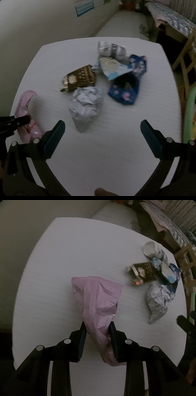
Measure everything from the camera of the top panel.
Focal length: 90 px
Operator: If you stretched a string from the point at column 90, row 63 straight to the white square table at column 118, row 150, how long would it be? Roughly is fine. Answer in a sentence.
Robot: As the crow flies, the point at column 90, row 63 to the white square table at column 118, row 150 is 9 inches.
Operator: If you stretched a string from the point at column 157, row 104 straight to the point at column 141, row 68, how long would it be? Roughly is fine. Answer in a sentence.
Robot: As the crow flies, the point at column 157, row 104 to the point at column 141, row 68 is 4 inches.
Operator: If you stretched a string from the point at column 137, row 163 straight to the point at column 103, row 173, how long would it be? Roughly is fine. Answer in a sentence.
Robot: As the crow flies, the point at column 137, row 163 to the point at column 103, row 173 is 3 inches.
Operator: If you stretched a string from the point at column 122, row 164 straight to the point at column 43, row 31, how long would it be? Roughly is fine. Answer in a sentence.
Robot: As the crow flies, the point at column 122, row 164 to the point at column 43, row 31 is 29 inches.
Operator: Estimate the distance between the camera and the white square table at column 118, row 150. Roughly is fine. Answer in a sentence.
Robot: The depth of the white square table at column 118, row 150 is 6 inches.
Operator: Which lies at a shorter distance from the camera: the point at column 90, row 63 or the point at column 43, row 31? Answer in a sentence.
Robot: Looking at the point at column 90, row 63 and the point at column 43, row 31, what sits nearer the lens is the point at column 90, row 63.
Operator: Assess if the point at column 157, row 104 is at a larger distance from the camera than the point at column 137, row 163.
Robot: yes
